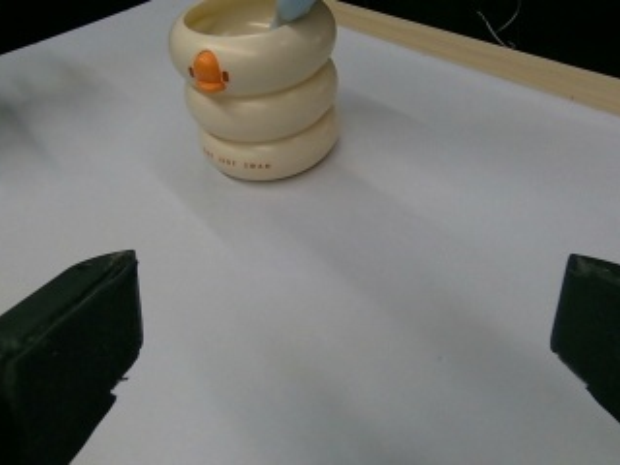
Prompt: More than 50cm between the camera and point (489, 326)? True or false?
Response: False.

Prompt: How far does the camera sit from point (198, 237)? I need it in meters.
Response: 0.265

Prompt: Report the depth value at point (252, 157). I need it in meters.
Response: 0.270

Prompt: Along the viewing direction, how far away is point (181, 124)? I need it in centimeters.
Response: 35.7

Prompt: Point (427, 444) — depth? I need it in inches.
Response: 6.8

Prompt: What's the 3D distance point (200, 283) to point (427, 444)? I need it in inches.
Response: 5.6

